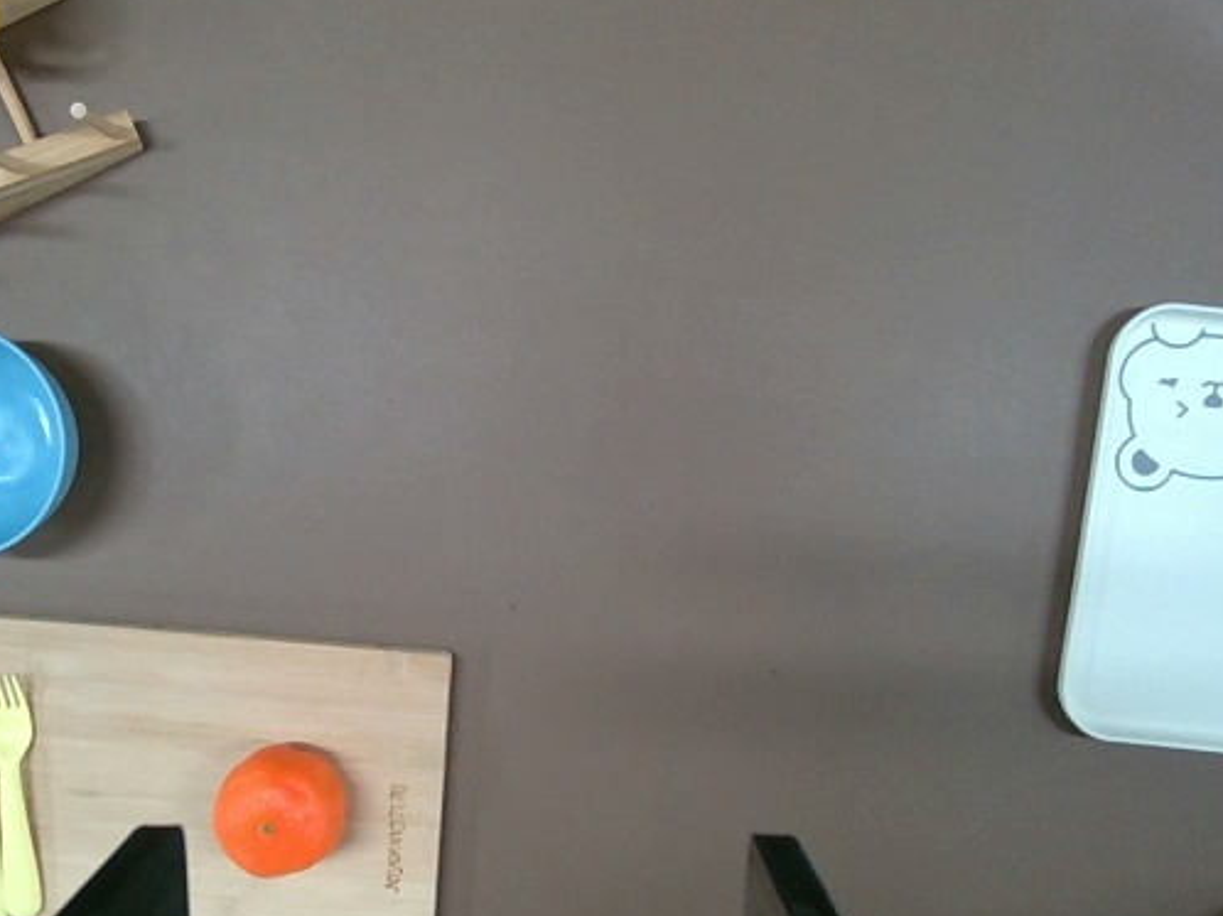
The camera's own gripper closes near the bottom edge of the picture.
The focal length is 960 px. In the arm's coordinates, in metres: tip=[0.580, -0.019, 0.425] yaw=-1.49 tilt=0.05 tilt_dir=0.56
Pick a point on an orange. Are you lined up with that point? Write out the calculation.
Orange: at (281, 811)
Spot straight below the gripper: (529, 595)
Error right in the image ≈ -0.140 m
Error up in the image ≈ -0.112 m
Image right, in the arm's axes = (cos(yaw), sin(yaw)) = (cos(-1.49), sin(-1.49)) = (0.081, -0.997)
Image up, in the arm's axes = (-sin(yaw), cos(yaw)) = (0.997, 0.081)
Move = error right × image right + error up × image up = -0.140 × (0.081, -0.997) + (-0.112) × (0.997, 0.081) = (-0.123, 0.131) m
Goal = tip + move = (0.580, -0.019) + (-0.123, 0.131) = (0.457, 0.112) m
Length of the move = √((-0.123)² + 0.131²) = 0.180 m
Lined up (within 0.02 m)? 0.180 ≥ 0.02, so no
